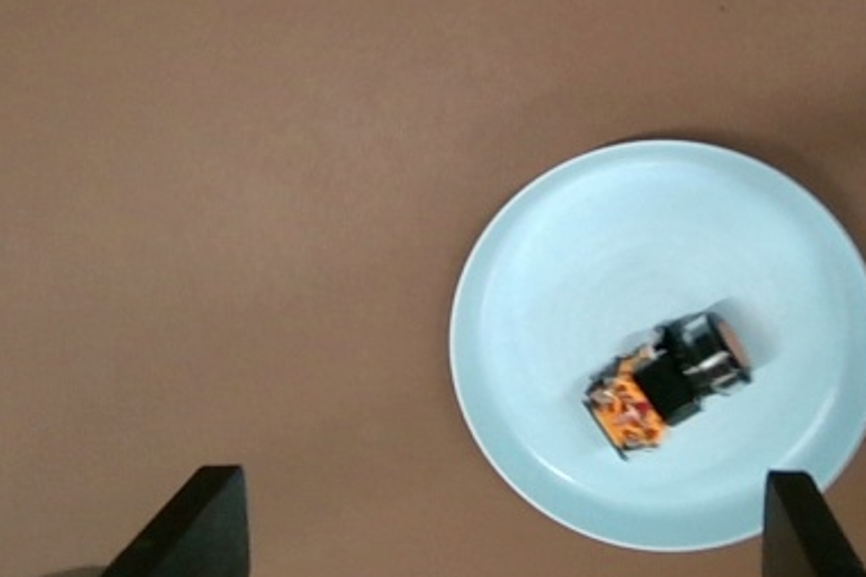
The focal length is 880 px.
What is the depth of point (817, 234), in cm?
37.2
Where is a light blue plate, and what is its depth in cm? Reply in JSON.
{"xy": [636, 234], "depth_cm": 38.6}
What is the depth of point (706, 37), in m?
0.373
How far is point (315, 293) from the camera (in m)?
0.412
